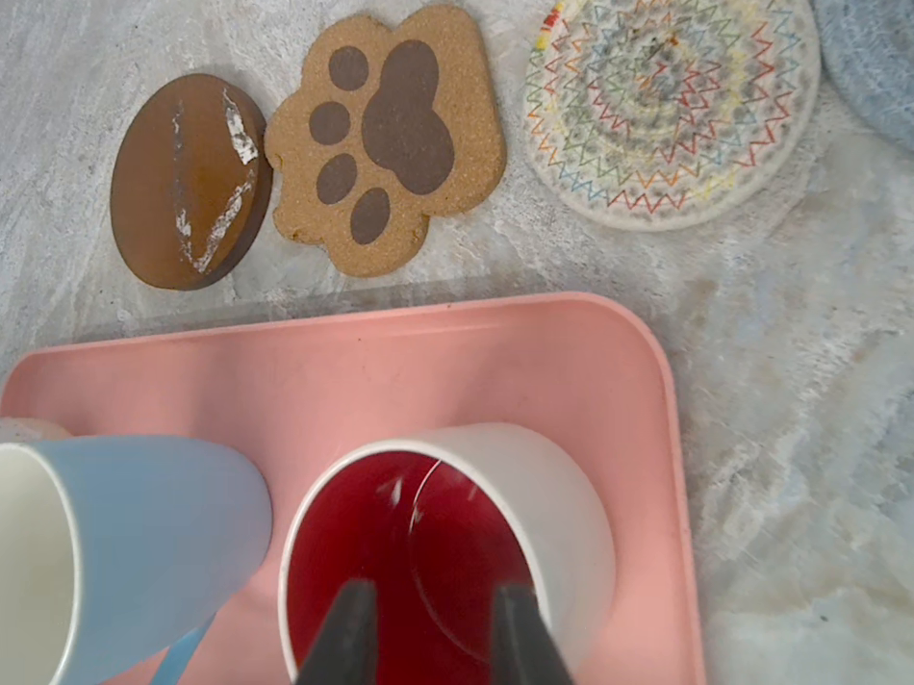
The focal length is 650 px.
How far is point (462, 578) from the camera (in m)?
0.243
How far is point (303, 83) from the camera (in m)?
0.330
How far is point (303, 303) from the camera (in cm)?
31.5
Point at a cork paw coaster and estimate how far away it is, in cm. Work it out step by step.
Location: (388, 151)
Edge pixels: (366, 16), (400, 265)
Apparent size = √((400 - 366)² + (265 - 16)²) = 251 px
True size ≈ 11.6 cm
Distance from the camera = focal length × true size / apparent size = 650 × 11.6 / 251 = 30.0 cm
